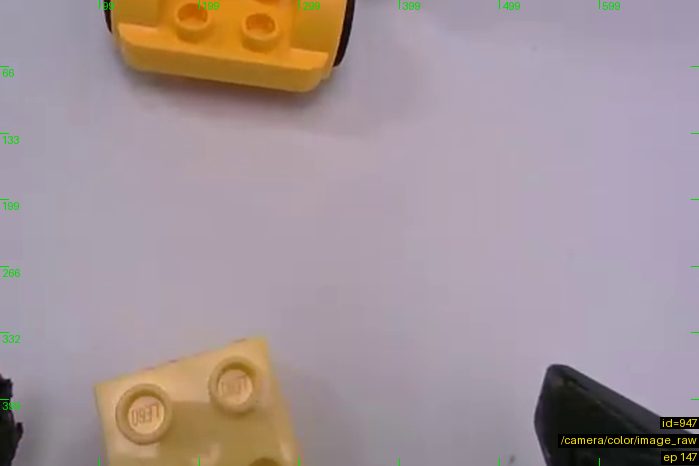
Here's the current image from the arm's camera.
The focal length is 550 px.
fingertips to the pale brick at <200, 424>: 1.4 centimeters
